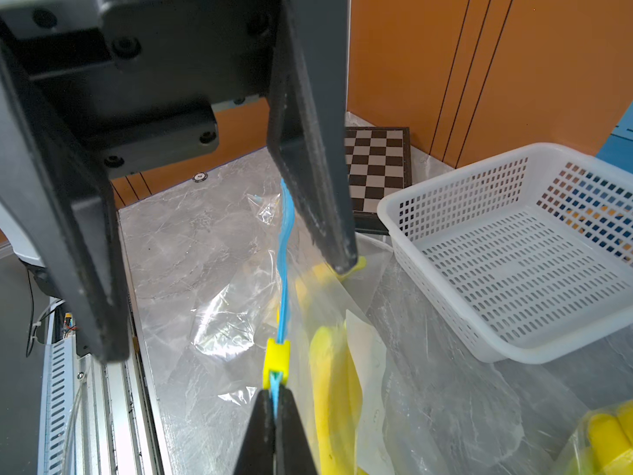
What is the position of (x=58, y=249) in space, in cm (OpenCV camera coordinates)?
(-6.6, 0.3, 6.6)

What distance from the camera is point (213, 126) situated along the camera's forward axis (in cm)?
12.5

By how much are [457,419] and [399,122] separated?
0.656 metres

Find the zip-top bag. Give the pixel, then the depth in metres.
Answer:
(224, 331), 0.450 metres

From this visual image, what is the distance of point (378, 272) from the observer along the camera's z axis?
20.52 inches

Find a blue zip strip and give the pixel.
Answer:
(282, 254)

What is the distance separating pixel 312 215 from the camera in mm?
109

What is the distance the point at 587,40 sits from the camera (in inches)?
18.78

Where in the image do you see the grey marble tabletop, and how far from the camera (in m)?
(184,254), 0.561 m

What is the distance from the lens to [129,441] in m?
0.350

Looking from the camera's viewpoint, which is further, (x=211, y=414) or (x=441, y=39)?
(x=441, y=39)

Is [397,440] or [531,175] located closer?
[397,440]

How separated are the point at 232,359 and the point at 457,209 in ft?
1.464

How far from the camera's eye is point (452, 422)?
1.226 ft

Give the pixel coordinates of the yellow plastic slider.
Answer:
[276, 358]

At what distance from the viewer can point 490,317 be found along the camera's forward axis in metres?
0.464

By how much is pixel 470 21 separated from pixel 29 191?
0.719 meters

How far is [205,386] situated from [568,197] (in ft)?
2.129

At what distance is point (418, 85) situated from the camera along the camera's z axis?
723mm

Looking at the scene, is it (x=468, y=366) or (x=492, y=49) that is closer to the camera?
(x=468, y=366)

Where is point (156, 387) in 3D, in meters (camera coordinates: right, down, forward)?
(-0.233, 0.203, 0.394)
